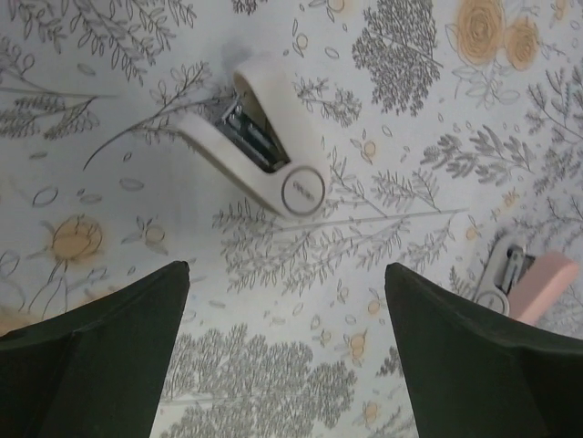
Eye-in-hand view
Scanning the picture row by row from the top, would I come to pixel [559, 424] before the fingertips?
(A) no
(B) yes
A
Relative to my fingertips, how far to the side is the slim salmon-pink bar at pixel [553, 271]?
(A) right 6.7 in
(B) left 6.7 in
A
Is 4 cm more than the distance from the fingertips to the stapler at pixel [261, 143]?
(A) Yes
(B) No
B
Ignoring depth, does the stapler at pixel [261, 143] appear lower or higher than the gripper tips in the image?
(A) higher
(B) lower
A
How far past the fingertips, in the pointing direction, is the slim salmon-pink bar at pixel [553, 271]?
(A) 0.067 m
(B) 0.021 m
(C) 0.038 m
C
